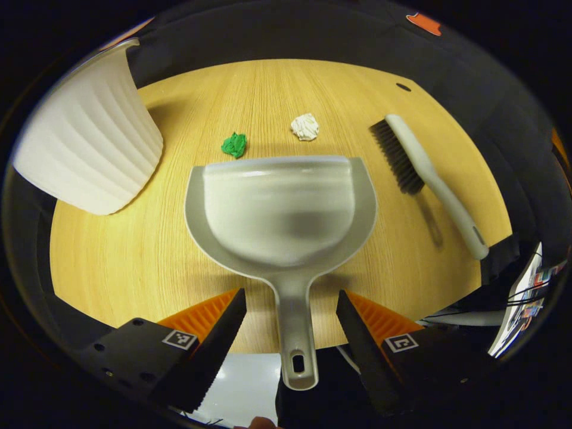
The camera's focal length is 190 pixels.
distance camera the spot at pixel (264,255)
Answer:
Maybe 18.9 cm.
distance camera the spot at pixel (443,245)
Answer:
Maybe 20.6 cm.
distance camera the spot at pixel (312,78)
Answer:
Maybe 32.6 cm.
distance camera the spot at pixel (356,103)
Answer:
Maybe 29.8 cm.
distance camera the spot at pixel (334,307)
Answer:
Maybe 18.2 cm.
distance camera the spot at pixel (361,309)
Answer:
Maybe 10.6 cm.
